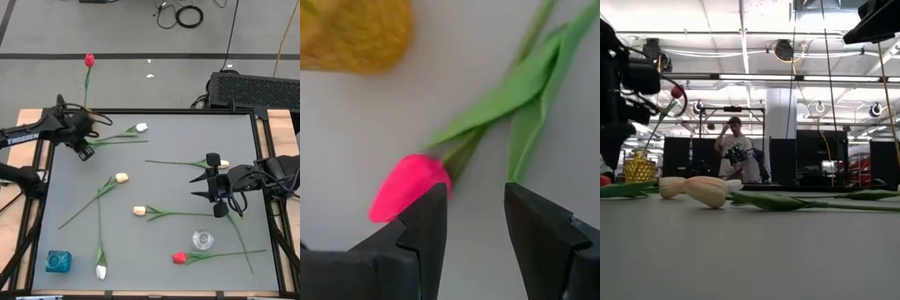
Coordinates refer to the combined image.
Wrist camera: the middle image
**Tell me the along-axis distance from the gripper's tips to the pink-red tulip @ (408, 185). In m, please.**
0.033

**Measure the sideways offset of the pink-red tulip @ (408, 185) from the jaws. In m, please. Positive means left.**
0.033

